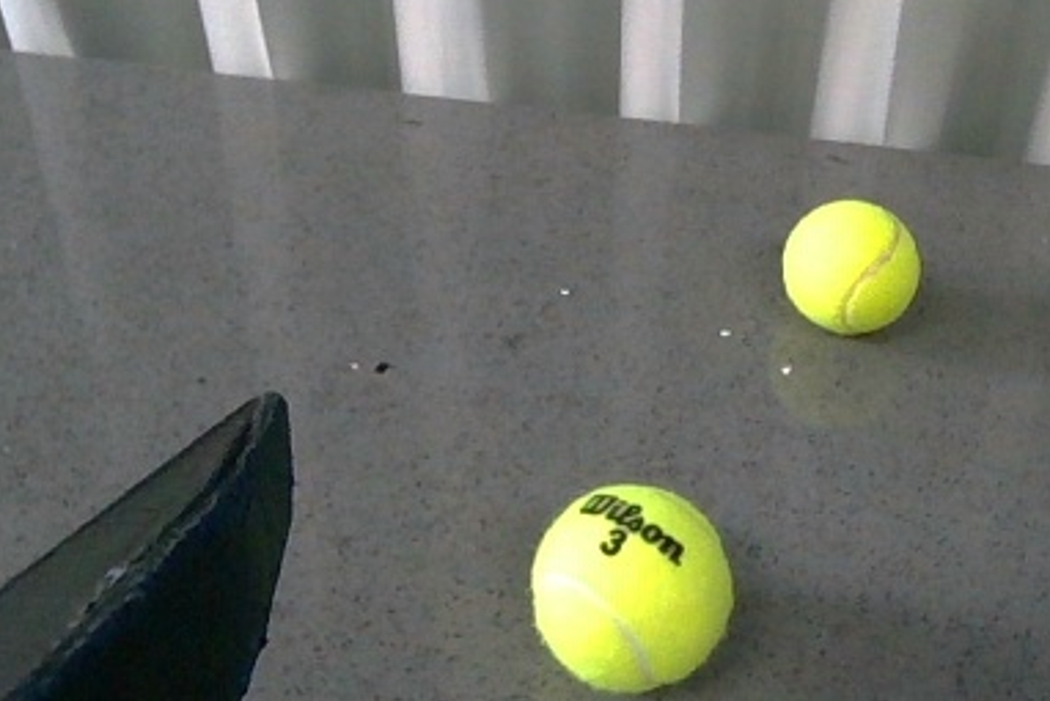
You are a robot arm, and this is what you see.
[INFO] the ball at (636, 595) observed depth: 35 centimeters
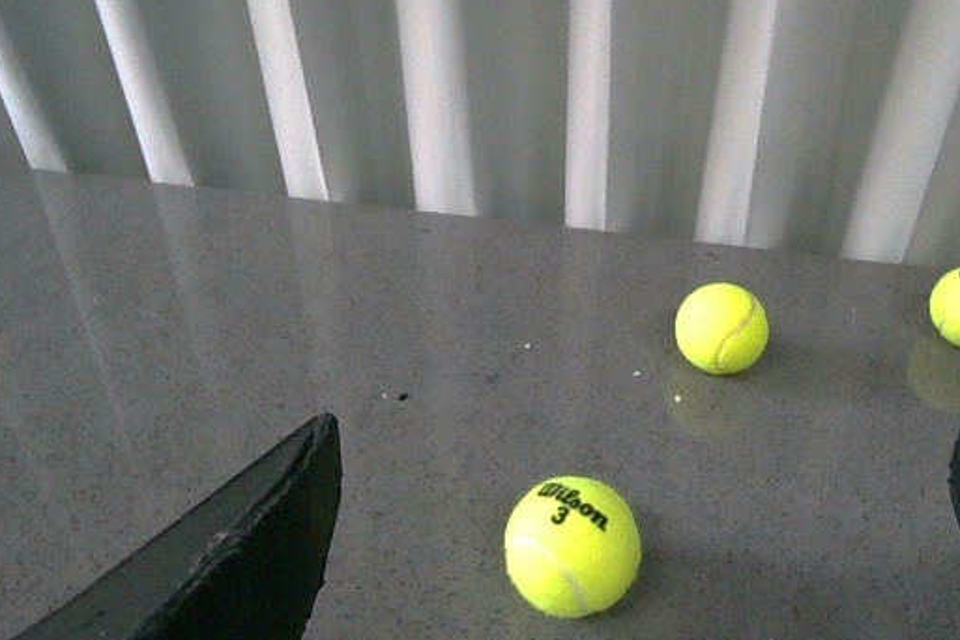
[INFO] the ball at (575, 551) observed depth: 35 centimeters
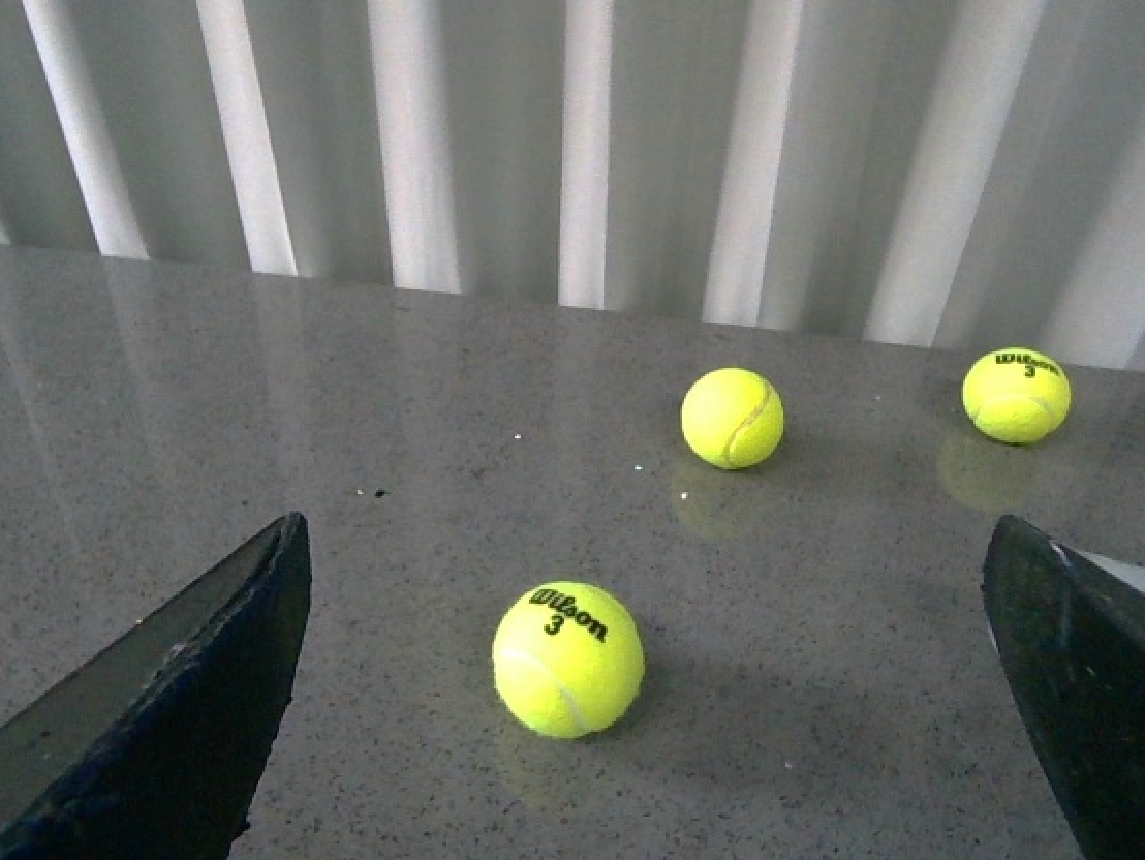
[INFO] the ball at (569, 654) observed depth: 35 centimeters
